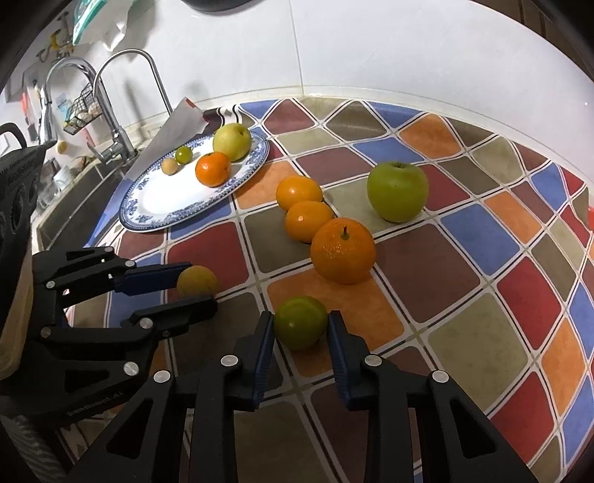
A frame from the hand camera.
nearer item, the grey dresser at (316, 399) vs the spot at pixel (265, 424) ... not in frame
farther from camera (the spot at pixel (414, 147) vs the spot at pixel (214, 234)) ... the spot at pixel (414, 147)
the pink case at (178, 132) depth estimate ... not in view
depth to the spot at pixel (259, 187) ... 0.22 metres
depth reading for the small green fruit at (300, 321) ... 0.11 metres
can see the green apple ... yes
